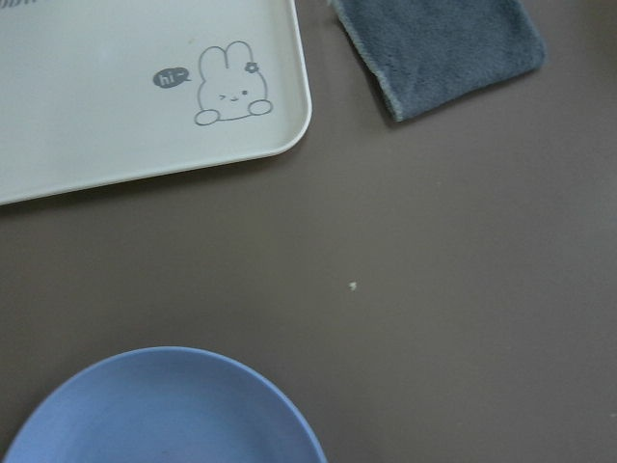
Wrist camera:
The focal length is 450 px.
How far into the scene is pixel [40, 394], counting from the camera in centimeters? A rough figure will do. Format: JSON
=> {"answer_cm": 32}
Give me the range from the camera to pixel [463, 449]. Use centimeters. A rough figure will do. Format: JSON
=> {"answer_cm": 30}
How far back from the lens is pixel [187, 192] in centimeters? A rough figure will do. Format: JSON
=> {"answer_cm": 34}
